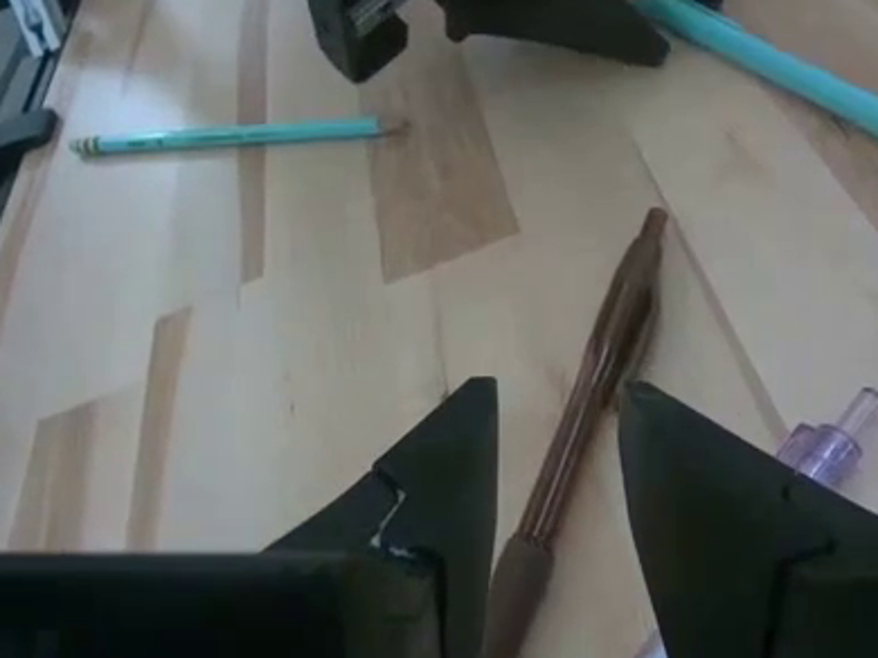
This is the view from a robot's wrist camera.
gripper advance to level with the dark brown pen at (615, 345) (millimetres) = 74
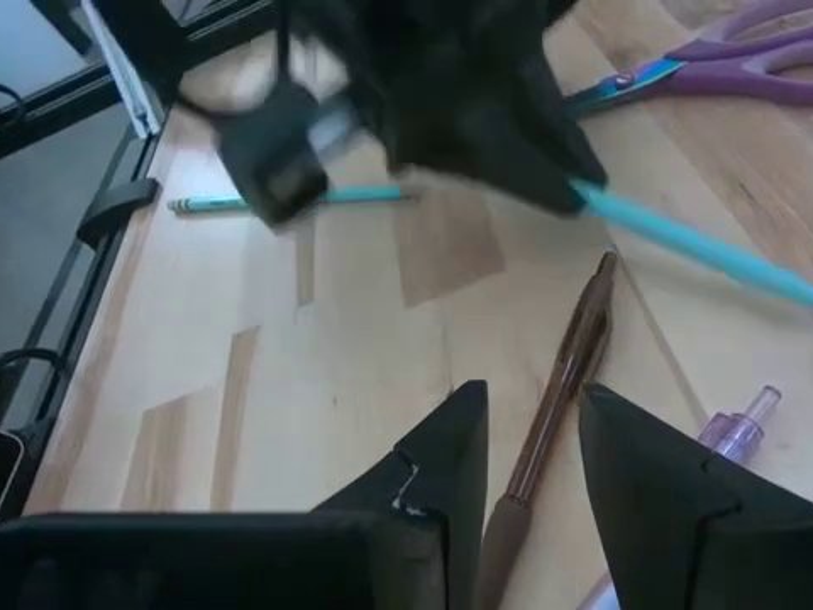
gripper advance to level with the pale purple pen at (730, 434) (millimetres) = 38
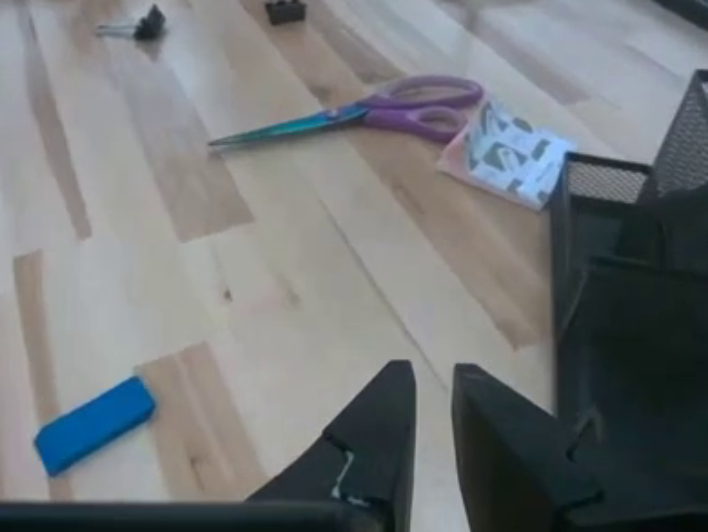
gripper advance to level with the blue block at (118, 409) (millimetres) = 130
